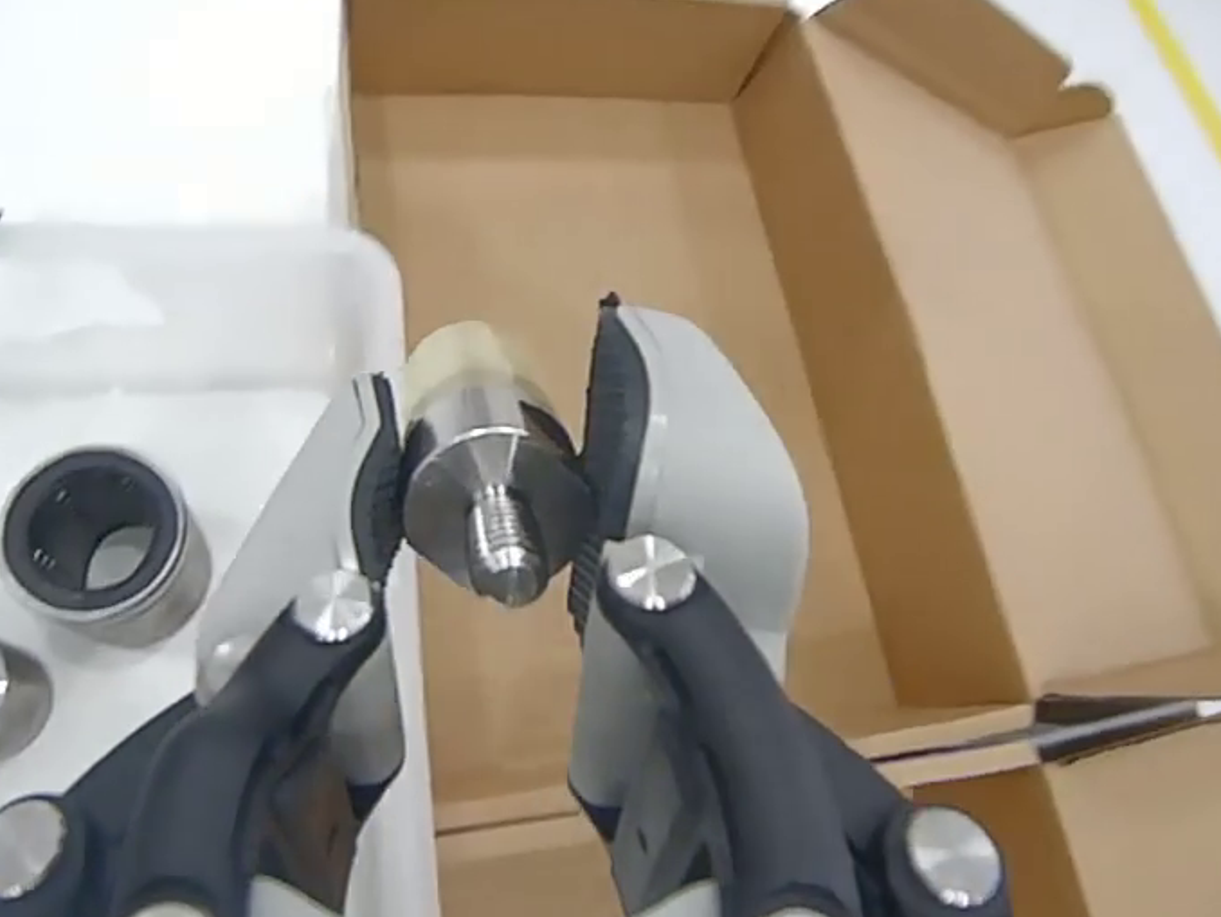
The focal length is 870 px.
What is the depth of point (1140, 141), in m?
1.433
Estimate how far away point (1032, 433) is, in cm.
36.0
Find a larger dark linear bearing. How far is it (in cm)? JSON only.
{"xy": [99, 543], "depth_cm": 27.1}
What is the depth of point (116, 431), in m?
0.323
